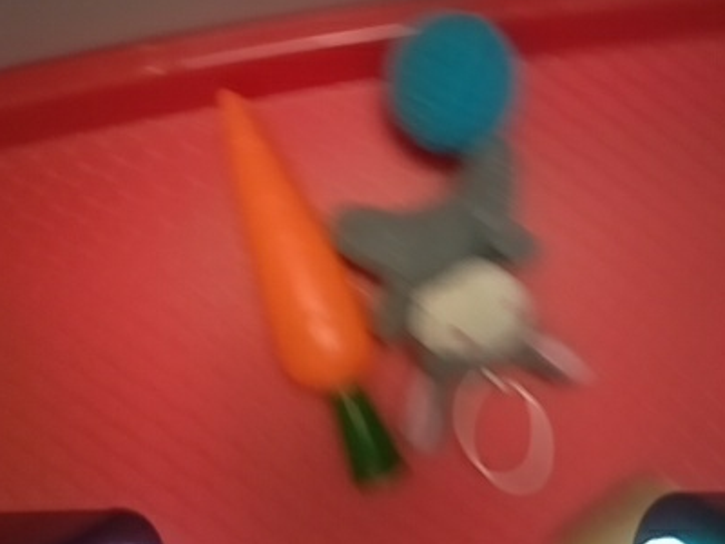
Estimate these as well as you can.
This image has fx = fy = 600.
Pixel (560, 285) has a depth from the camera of 20.2cm.
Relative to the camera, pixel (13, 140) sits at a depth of 19.4cm.
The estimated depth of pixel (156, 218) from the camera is 19.6cm.
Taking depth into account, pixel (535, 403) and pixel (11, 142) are 19.2cm apart.
